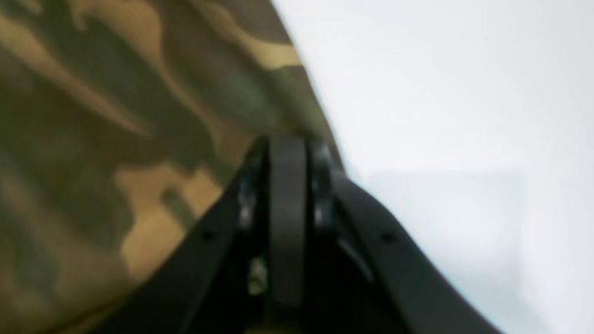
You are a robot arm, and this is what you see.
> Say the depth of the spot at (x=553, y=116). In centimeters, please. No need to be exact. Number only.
12
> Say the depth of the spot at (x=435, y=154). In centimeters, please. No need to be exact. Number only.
12
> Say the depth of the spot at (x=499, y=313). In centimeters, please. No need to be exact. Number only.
12
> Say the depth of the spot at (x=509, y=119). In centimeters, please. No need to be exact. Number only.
12
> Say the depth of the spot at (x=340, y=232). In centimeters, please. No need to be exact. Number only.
9
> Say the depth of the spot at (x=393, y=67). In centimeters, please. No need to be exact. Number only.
12
